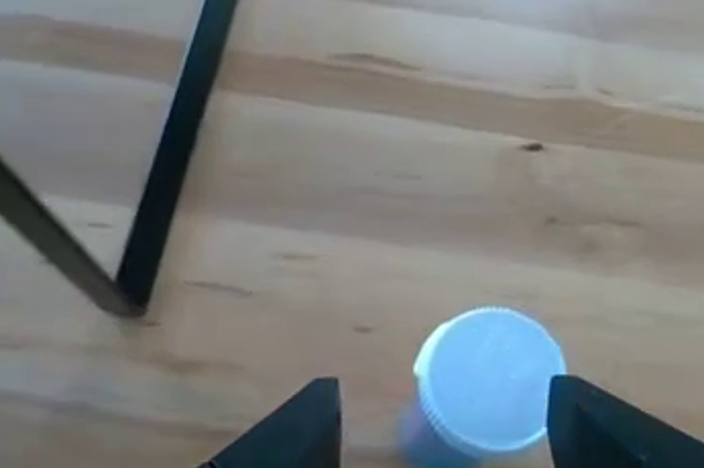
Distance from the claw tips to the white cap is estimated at 9 mm.
